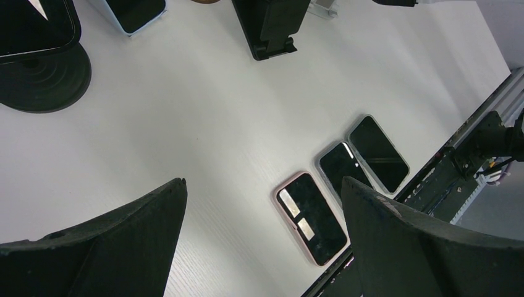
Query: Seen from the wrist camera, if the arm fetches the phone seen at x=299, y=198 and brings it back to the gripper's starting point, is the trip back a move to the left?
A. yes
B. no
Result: A. yes
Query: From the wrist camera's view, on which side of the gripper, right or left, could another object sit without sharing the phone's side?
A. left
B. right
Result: A. left
